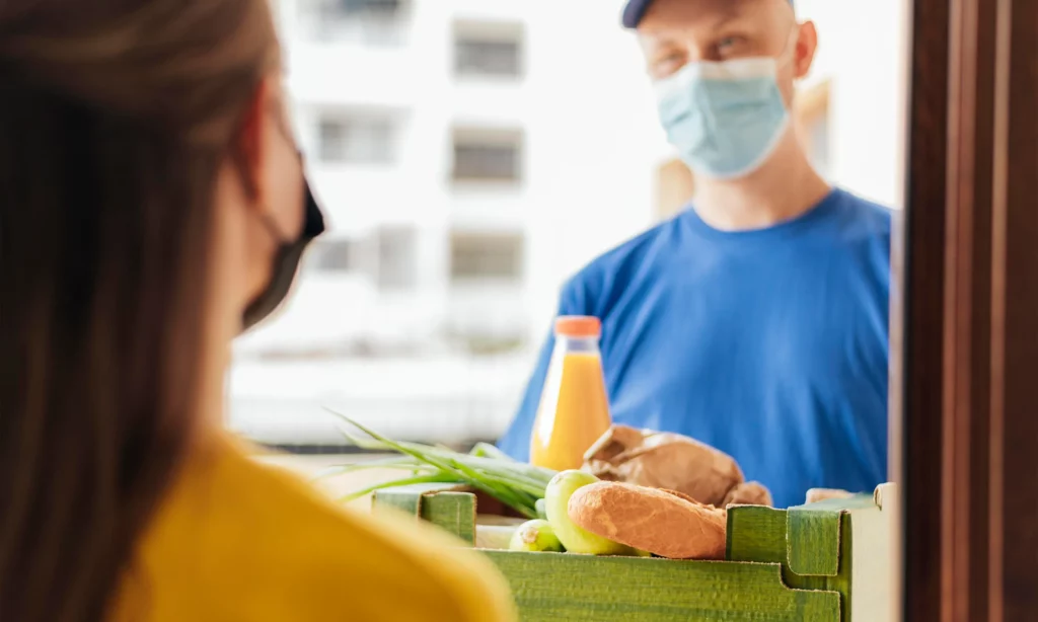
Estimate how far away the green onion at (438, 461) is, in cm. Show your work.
Endpoints: (346, 434), (552, 479)
Actual size ~ 18.7 cm
Apparent size = sqrt((552 - 346)**2 + (479 - 434)**2) = 211 px
Focal length ~ 960 px
Distance = focal length * actual size / apparent size = 960 * 18.7 / 211 = 85.1 cm
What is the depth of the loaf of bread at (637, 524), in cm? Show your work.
Endpoints: (571, 495), (725, 544)
Actual size ~ 11.6 cm
Apparent size = sqrt((725 - 571)**2 + (544 - 495)**2) = 162 px
Distance = focal length * actual size / apparent size = 960 * 11.6 / 162 = 68.7 cm
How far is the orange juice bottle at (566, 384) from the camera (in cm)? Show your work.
Endpoints: (594, 316), (562, 470)
Actual size ~ 15.2 cm
Apparent size = sqrt((594 - 562)**2 + (470 - 316)**2) = 157 px
Distance = focal length * actual size / apparent size = 960 * 15.2 / 157 = 92.9 cm
